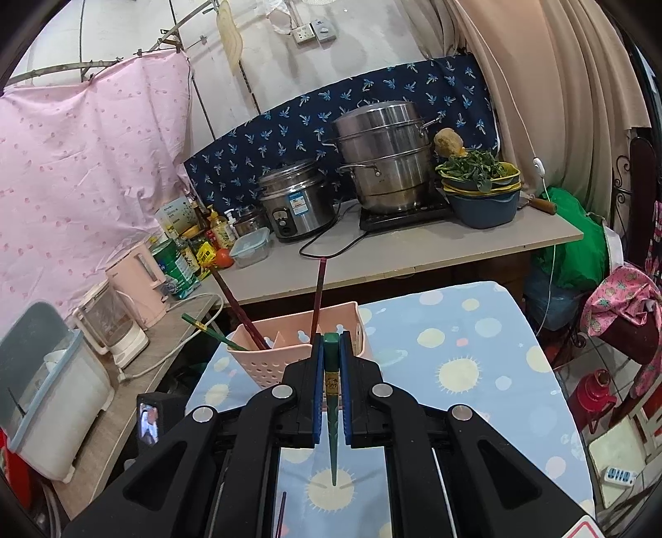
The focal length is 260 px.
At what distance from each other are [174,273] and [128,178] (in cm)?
51.4

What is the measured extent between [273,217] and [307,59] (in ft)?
2.549

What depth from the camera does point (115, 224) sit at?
694 mm

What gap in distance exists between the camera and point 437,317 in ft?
1.447

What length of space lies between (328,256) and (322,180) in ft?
1.063

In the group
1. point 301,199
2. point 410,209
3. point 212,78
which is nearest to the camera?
point 410,209

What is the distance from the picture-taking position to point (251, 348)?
37.2 cm

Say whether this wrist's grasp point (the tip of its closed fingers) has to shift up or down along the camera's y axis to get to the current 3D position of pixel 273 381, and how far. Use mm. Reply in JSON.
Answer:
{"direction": "down", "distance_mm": 113}

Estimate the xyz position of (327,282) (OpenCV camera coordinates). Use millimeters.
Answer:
(-12, 10, 616)

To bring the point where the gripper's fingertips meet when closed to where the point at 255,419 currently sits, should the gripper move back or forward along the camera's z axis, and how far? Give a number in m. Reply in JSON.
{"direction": "back", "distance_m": 0.068}

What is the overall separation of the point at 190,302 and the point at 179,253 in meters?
0.225

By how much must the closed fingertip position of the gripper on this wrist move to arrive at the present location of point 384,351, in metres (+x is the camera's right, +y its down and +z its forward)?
(0.088, 0.089, 0.293)

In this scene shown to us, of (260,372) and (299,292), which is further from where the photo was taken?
(299,292)

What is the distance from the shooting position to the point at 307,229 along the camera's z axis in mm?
882

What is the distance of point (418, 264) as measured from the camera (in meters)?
0.556

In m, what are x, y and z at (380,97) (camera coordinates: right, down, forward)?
(0.187, -0.716, 0.818)

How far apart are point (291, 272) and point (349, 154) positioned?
0.384 meters

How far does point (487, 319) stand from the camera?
38.8 centimetres

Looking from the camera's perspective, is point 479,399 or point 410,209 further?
point 410,209

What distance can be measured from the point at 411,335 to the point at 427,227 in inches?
15.30

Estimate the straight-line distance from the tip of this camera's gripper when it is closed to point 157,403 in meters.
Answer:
0.203

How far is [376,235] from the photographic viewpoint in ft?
2.485

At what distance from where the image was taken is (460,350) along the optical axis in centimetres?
36.2

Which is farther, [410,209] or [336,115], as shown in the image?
[336,115]

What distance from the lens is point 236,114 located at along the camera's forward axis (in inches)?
39.88

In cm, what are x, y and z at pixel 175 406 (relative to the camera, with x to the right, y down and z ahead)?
(-15.2, 12.4, 19.1)

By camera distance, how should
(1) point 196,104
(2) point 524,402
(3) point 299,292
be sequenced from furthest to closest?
1. (1) point 196,104
2. (3) point 299,292
3. (2) point 524,402
